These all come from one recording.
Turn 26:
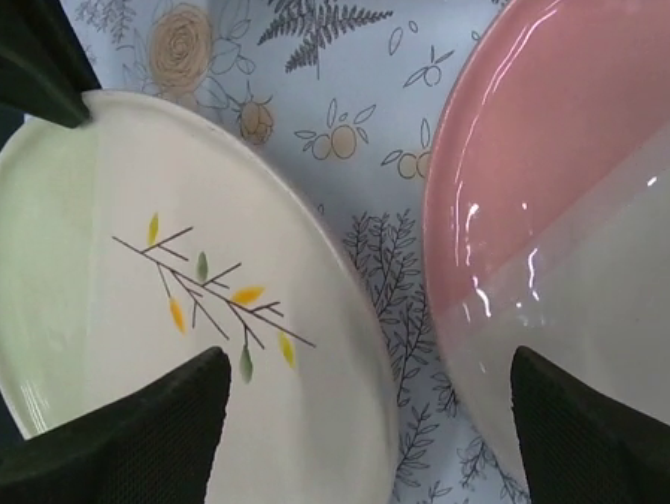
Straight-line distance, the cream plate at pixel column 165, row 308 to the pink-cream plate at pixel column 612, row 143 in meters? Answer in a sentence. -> The distance from the cream plate at pixel column 165, row 308 to the pink-cream plate at pixel column 612, row 143 is 0.166 m.
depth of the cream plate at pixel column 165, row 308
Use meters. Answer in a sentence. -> Measured from the camera, the cream plate at pixel column 165, row 308 is 0.226 m away.
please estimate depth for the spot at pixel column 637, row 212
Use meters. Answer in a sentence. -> The spot at pixel column 637, row 212 appears at a camera distance of 0.169 m.
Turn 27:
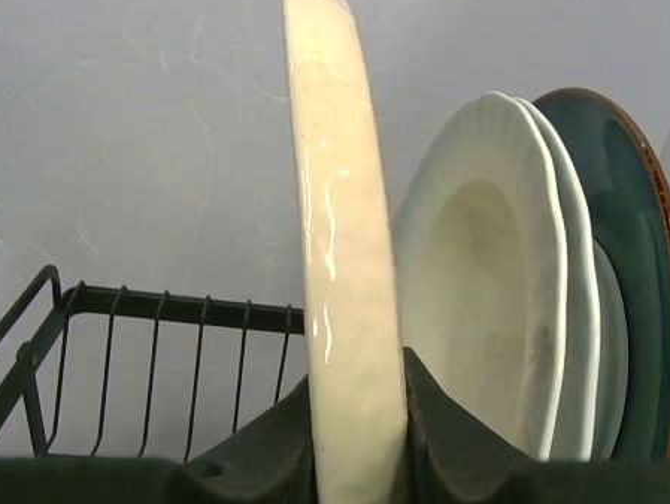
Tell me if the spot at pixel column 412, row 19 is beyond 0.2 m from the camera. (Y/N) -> Y
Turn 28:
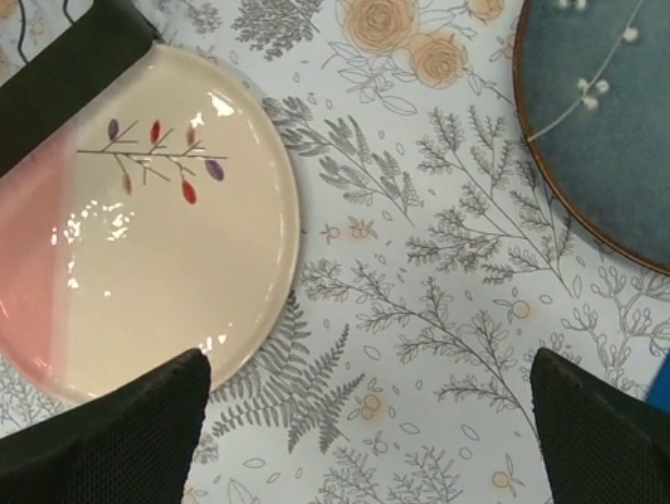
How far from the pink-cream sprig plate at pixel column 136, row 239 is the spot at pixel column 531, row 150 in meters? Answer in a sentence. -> Going straight from the spot at pixel column 531, row 150 to the pink-cream sprig plate at pixel column 136, row 239 covers 0.223 m.
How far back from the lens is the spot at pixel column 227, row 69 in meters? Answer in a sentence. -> From the lens, the spot at pixel column 227, row 69 is about 0.347 m away.
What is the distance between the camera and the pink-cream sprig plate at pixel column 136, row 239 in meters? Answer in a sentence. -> The picture puts the pink-cream sprig plate at pixel column 136, row 239 at a depth of 0.345 m.
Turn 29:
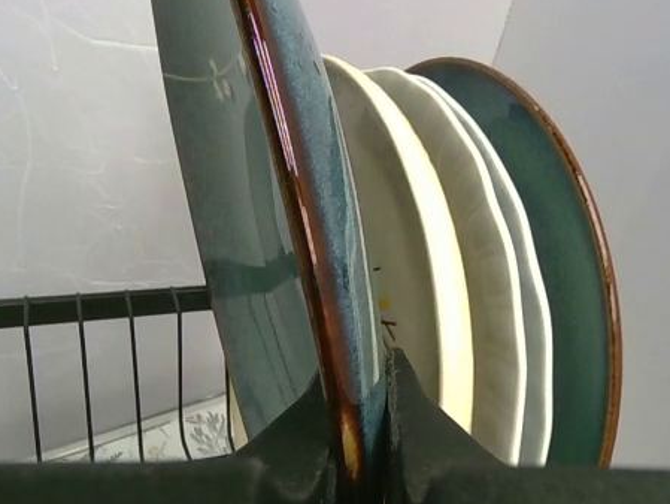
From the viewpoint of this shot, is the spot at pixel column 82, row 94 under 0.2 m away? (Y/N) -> N
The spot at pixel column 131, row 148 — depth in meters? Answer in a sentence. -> Relative to the camera, the spot at pixel column 131, row 148 sits at a depth of 0.431 m.
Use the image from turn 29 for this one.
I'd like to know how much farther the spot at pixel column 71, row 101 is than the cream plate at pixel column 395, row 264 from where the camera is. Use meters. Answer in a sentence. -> Along the optical axis, the spot at pixel column 71, row 101 is offset behind the cream plate at pixel column 395, row 264 by 0.228 m.
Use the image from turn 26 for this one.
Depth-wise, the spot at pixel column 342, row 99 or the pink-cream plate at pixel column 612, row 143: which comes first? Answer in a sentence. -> Between the spot at pixel column 342, row 99 and the pink-cream plate at pixel column 612, row 143, the one more in the foreground is the pink-cream plate at pixel column 612, row 143.
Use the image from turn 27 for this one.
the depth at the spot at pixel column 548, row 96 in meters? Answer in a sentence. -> The spot at pixel column 548, row 96 lies at roughly 0.218 m from the camera.
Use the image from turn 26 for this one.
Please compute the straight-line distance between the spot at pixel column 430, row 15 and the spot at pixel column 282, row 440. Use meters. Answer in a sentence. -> Going straight from the spot at pixel column 430, row 15 to the spot at pixel column 282, row 440 covers 0.159 m.
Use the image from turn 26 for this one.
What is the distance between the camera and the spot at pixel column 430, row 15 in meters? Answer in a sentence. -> The distance between the camera and the spot at pixel column 430, row 15 comes out to 0.212 m.
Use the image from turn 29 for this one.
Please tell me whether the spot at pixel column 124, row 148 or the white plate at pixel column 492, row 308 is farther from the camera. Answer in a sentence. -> Of the spot at pixel column 124, row 148 and the white plate at pixel column 492, row 308, the one sitting further away is the spot at pixel column 124, row 148.
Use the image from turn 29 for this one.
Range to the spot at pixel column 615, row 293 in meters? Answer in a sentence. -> Relative to the camera, the spot at pixel column 615, row 293 sits at a depth of 0.158 m.
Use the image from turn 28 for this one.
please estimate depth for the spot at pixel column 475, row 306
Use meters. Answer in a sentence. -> Seen from the camera, the spot at pixel column 475, row 306 lies at a depth of 0.305 m.
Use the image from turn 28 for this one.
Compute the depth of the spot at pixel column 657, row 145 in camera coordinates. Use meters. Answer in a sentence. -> As far as I can tell, the spot at pixel column 657, row 145 is 0.281 m from the camera.
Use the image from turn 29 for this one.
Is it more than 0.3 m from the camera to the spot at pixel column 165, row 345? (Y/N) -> Y
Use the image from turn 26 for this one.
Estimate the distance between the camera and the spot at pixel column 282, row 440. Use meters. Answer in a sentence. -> The spot at pixel column 282, row 440 sits 0.204 m from the camera.
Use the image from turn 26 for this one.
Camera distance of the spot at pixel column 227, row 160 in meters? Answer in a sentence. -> Looking through the camera, the spot at pixel column 227, row 160 is about 0.187 m away.
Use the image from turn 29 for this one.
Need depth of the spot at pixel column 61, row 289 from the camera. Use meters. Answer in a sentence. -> The camera is separated from the spot at pixel column 61, row 289 by 0.462 m.
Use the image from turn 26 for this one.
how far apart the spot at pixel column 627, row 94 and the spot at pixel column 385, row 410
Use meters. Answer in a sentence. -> distance from the spot at pixel column 627, row 94 to the spot at pixel column 385, row 410 is roughly 0.119 m
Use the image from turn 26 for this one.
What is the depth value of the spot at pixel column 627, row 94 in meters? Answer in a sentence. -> From the lens, the spot at pixel column 627, row 94 is about 0.170 m away.
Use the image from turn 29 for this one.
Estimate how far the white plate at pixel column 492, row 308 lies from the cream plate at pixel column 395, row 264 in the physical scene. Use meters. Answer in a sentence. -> The 3D distance between the cream plate at pixel column 395, row 264 and the white plate at pixel column 492, row 308 comes to 0.030 m.
